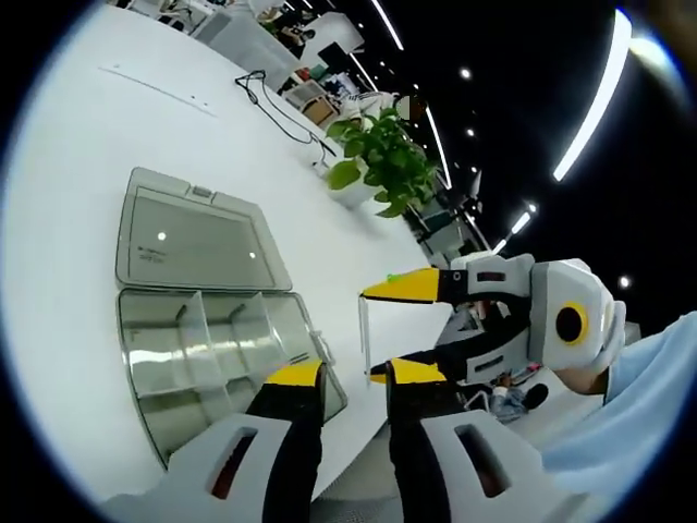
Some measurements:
(1) At what distance from the camera does the spot at (x=513, y=210) appear? No need to be exact.
Solution: Estimated at 4155 millimeters.
(2) Out of the spot at (x=207, y=240) and the spot at (x=530, y=278), which is closer in?
Solution: The spot at (x=530, y=278) is nearer the lens.
(3) Is the camera more than 700 millimeters away from the spot at (x=307, y=259)? (Y/N)
Solution: N.
(4) Tell me how far into the scene the spot at (x=317, y=86) sits, measured from the camera. No need to be exact.
Solution: It's 2110 millimeters away.
(5) Less than 60 millimeters from the camera: is that where the spot at (x=452, y=362) is? (Y/N)
Solution: N.
(6) How far back from the lens is the spot at (x=167, y=341)? No need to be exact.
Solution: About 117 millimeters from the camera.
